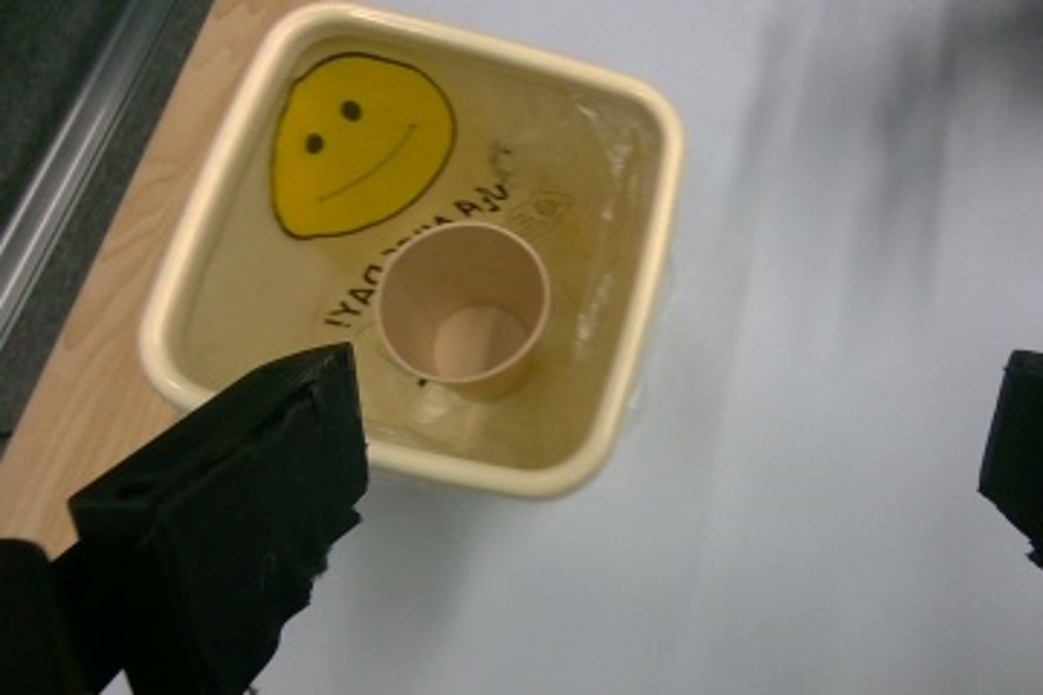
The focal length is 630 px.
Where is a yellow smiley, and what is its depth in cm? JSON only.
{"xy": [363, 137], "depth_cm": 26.3}
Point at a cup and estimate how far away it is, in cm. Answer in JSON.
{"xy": [462, 296], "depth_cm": 33.0}
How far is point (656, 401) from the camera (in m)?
0.352
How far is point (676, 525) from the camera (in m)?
0.336
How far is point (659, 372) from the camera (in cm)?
35.7
